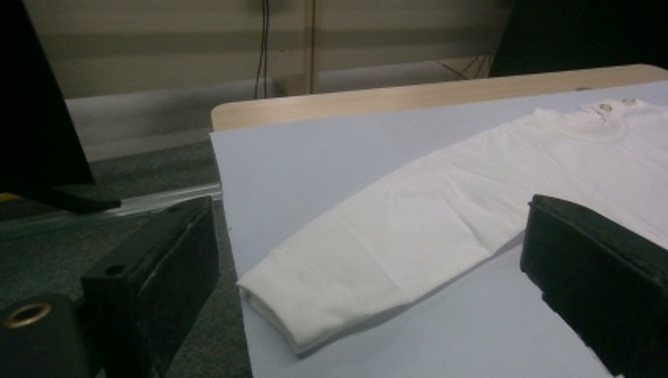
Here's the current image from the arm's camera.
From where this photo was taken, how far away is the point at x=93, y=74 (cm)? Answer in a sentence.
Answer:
The camera is separated from the point at x=93, y=74 by 115.9 centimetres.
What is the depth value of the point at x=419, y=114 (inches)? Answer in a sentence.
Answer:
The point at x=419, y=114 lies at roughly 14.9 inches from the camera.
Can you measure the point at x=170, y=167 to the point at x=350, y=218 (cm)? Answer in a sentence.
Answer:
The direct distance between the point at x=170, y=167 and the point at x=350, y=218 works out to 125.9 centimetres.
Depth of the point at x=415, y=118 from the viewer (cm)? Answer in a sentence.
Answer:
The point at x=415, y=118 lies at roughly 36.9 centimetres from the camera.
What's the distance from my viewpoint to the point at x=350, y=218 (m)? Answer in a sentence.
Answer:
The distance from the camera to the point at x=350, y=218 is 0.250 metres.
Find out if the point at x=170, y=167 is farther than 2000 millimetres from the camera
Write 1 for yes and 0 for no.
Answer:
0
